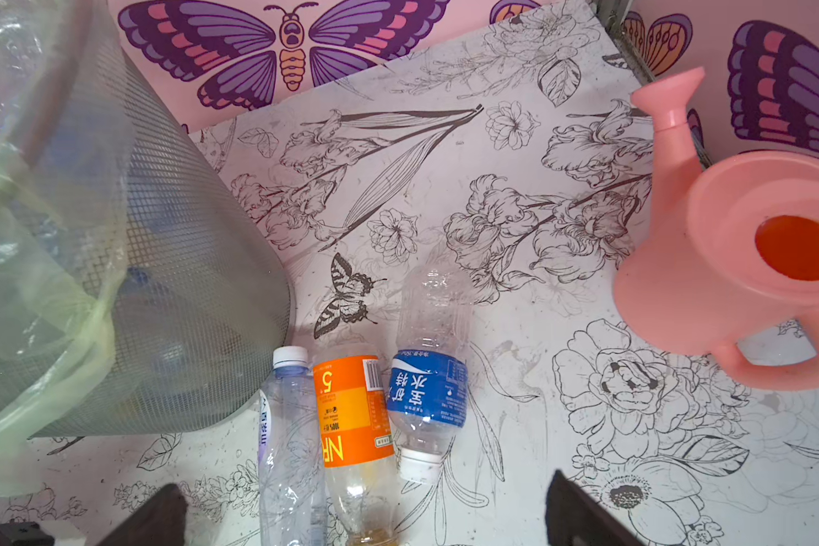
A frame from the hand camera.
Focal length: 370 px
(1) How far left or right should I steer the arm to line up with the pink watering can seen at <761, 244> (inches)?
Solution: 9.2 inches to the right.
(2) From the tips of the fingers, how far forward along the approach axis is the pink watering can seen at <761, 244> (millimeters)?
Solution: 149 millimeters.
